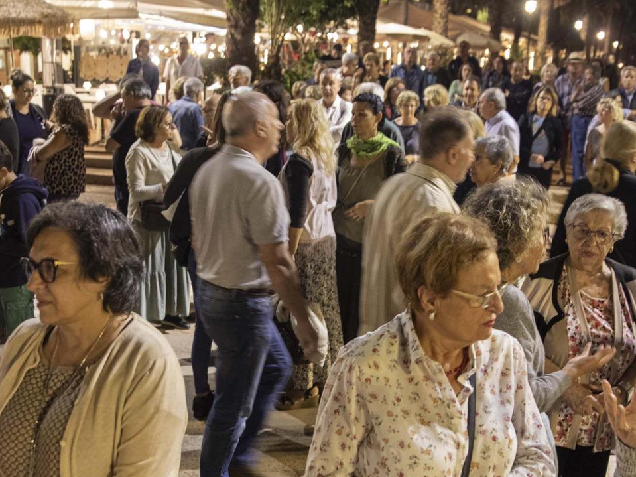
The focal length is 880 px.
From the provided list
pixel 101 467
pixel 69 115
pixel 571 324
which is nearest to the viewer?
pixel 101 467

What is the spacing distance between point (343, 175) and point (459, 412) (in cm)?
399

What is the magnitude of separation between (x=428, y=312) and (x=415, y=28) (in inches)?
955

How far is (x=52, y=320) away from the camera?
2.17 meters

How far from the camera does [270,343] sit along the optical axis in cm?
436

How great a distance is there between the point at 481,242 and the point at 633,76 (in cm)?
1151

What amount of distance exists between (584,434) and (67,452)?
2177mm

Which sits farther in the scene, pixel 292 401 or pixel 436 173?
pixel 292 401

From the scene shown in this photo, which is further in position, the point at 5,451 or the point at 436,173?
the point at 436,173

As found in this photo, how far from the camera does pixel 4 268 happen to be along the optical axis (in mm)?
5500

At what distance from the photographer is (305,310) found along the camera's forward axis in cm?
416

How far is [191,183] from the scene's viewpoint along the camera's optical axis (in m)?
4.48

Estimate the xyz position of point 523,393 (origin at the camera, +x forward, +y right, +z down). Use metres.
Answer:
(2.42, 0.57, 0.43)

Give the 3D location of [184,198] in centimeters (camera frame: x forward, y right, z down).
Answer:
(488, -74, -22)

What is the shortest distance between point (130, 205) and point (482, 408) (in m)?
4.91

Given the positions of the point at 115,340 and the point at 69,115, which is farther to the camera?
the point at 69,115

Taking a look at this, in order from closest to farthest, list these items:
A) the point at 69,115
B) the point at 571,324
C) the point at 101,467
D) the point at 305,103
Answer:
the point at 101,467, the point at 571,324, the point at 305,103, the point at 69,115

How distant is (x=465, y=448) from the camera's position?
2221 millimetres

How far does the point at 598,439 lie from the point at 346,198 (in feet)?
9.58

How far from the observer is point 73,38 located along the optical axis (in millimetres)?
21988

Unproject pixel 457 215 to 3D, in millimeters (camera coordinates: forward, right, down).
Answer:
(2396, 380, -61)

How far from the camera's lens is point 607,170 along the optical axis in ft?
15.2

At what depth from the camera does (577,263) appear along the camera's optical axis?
11.2 ft
